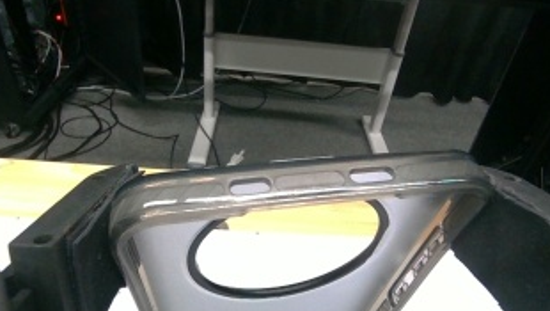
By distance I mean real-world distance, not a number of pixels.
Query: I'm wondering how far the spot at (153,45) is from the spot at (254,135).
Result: 0.64 metres
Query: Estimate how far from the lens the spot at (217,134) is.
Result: 1.73 metres
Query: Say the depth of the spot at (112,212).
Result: 0.07 metres
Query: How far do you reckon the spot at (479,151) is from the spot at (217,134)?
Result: 1.03 metres
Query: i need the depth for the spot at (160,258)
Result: 0.08 metres
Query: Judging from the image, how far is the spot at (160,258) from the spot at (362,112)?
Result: 2.02 metres
